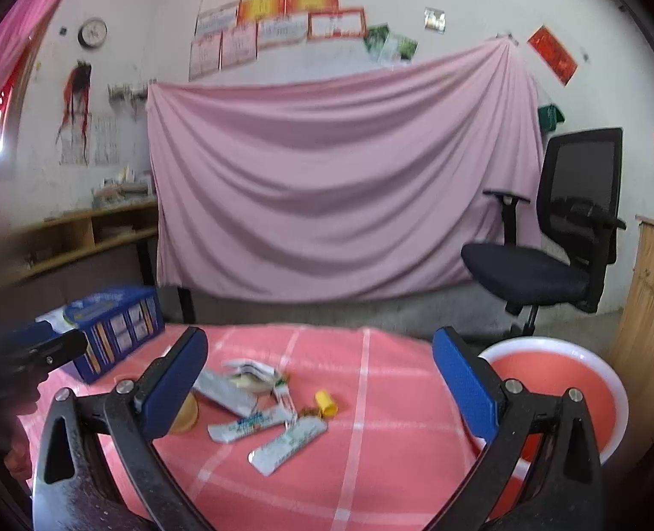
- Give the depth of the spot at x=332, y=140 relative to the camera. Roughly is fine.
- The depth is 38in.
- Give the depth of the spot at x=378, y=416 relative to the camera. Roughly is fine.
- The depth is 9in.
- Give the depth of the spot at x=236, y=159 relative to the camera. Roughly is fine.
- The depth is 39in.
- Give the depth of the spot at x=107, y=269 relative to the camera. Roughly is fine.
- The depth is 40in.
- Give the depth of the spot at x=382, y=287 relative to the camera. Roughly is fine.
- The depth is 42in.
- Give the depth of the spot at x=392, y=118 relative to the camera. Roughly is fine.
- The depth is 36in.
